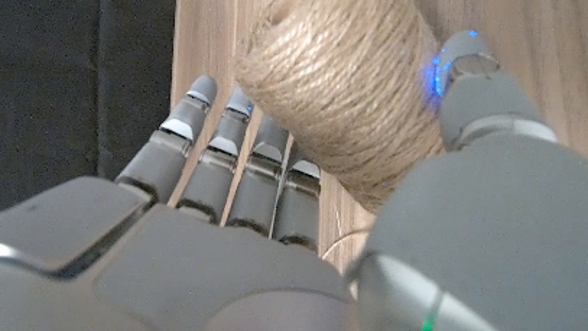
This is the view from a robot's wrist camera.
Q: Find the depth of the surface at 542,62. Answer in a sentence.
A: It's about 17.5 cm away.
Q: Find the depth of the surface at 88,65. Answer in a sentence.
A: It's about 42.8 cm away.
Q: Find the depth of the surface at 503,49. Answer in a sentence.
A: It's about 18.7 cm away.
Q: Find the depth of the surface at 541,78. Answer in a sentence.
A: It's about 17.5 cm away.
Q: Find the depth of the surface at 204,70. Answer in a sentence.
A: It's about 41.8 cm away.
Q: Find the depth of the surface at 3,36. Answer in a sentence.
A: It's about 36.4 cm away.
